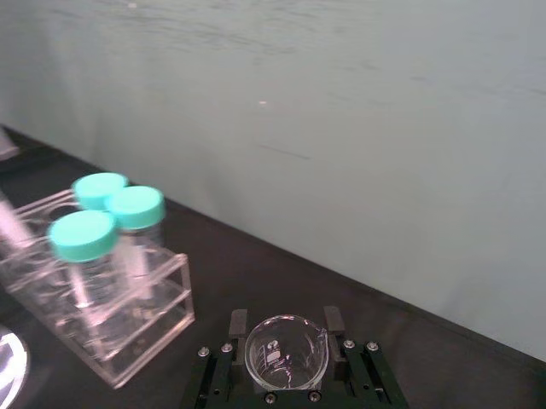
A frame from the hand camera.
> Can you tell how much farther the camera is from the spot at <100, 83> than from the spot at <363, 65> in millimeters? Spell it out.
Two hundred thirty-eight millimetres
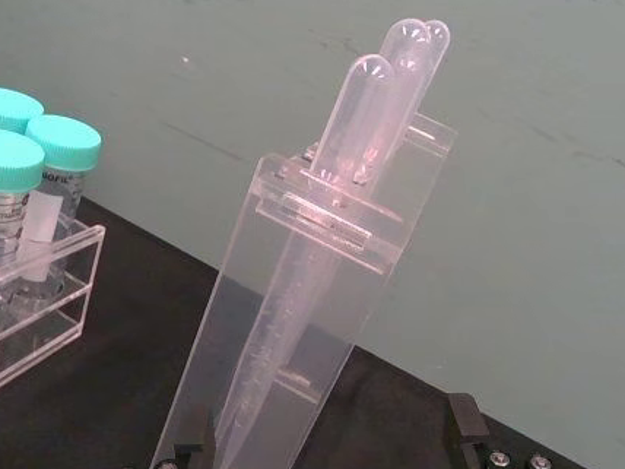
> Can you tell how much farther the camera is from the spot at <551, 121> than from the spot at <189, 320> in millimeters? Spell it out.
One hundred ninety-one millimetres
